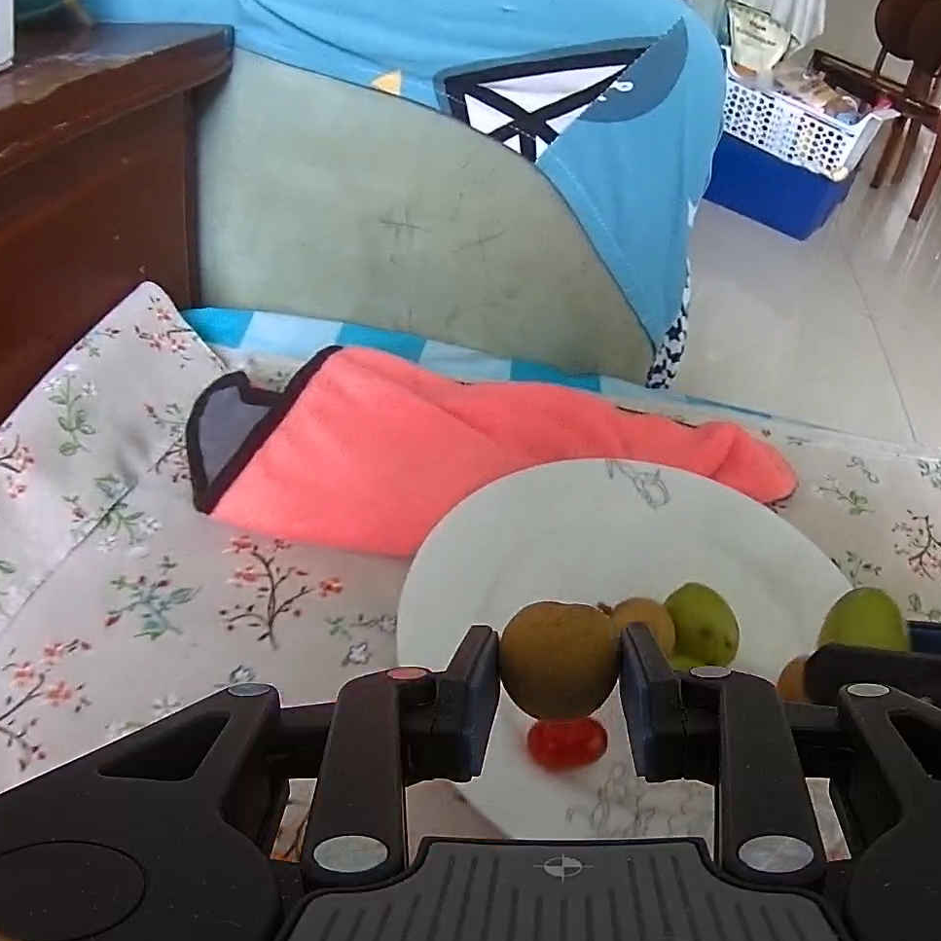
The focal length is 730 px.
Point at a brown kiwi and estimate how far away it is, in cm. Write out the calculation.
Position in the image: (556, 648)
Opposite edges: (559, 602), (559, 720)
Apparent size = 720 - 602 = 118 px
Physical size ~ 2.4 cm
Distance = focal length * physical size / apparent size = 730 * 2.4 / 118 = 14.8 cm
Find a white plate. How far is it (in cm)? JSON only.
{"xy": [599, 530], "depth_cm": 32.4}
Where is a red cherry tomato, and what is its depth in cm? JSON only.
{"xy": [561, 745], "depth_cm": 23.0}
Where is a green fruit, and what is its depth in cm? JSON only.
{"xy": [702, 618], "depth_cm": 27.3}
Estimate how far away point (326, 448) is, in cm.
30.2
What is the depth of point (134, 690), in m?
0.224
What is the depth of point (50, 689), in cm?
21.3
